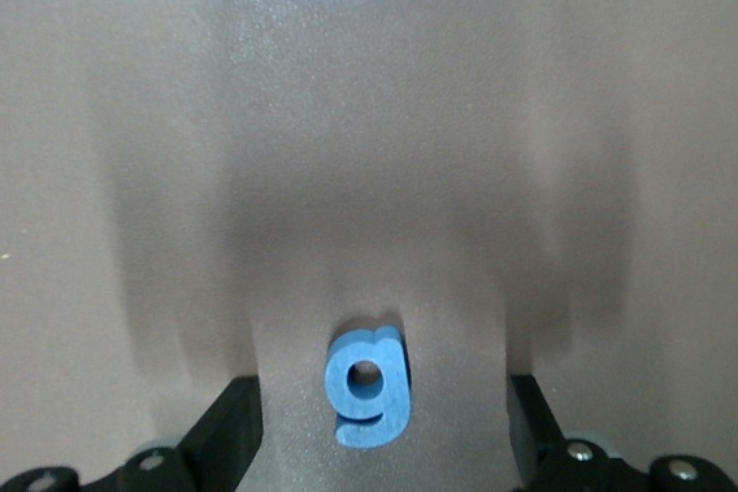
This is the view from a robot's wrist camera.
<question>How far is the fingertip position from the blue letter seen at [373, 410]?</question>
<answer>Around 2 cm to the blue letter seen at [373, 410].</answer>
